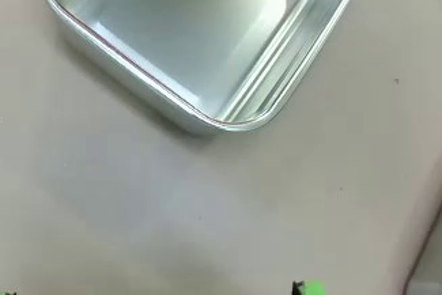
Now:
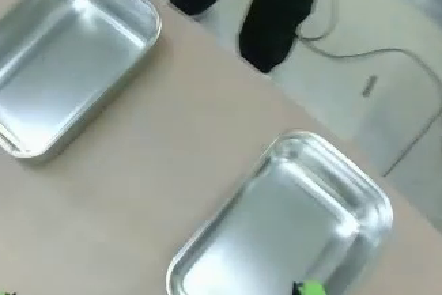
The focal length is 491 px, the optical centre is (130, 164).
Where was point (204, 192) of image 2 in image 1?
[426, 164]
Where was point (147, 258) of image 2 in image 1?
[374, 268]
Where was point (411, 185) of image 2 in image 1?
hidden
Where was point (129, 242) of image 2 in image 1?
[351, 248]
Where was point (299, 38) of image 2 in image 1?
out of view
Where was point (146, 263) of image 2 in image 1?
[372, 274]
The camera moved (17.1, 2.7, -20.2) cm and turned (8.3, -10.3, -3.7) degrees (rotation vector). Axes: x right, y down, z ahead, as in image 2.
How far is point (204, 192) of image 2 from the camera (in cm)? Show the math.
In image 1: (426, 164)
Lens distortion: too large to triangulate
Depth by eye ≈ 44.0 cm
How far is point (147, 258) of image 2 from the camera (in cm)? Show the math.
In image 1: (374, 268)
Lens distortion: too large to triangulate
Depth by eye ≈ 42.6 cm
